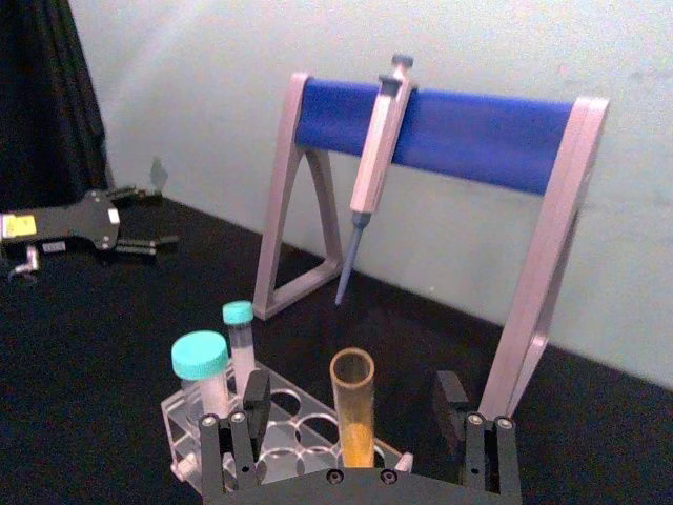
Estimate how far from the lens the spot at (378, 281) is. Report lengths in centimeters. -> 59.2 cm
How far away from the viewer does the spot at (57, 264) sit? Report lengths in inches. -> 24.1 in
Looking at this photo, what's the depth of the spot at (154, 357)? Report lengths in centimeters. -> 43.9 cm
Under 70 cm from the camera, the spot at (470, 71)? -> yes
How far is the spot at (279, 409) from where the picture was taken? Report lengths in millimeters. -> 329 mm
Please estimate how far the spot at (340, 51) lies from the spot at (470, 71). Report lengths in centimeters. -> 17.1 cm
